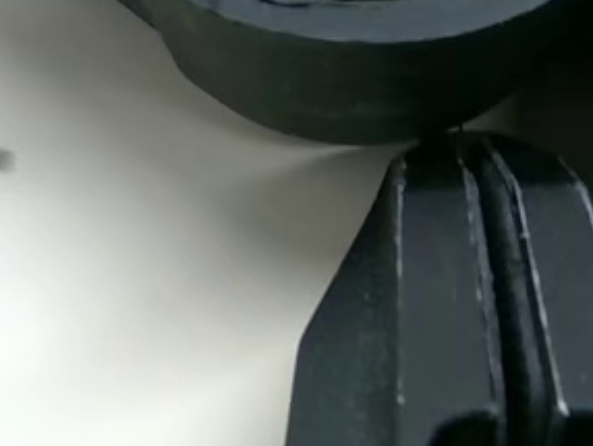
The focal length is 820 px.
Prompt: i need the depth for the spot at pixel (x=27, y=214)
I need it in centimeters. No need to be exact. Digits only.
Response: 10

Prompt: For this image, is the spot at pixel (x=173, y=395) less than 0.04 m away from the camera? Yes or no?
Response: No

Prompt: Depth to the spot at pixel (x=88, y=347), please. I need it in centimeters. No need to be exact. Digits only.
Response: 9

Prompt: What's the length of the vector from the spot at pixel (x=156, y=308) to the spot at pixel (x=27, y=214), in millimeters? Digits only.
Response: 20

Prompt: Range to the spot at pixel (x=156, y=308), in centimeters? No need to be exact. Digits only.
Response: 9

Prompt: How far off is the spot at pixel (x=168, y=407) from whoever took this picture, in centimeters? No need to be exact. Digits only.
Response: 9

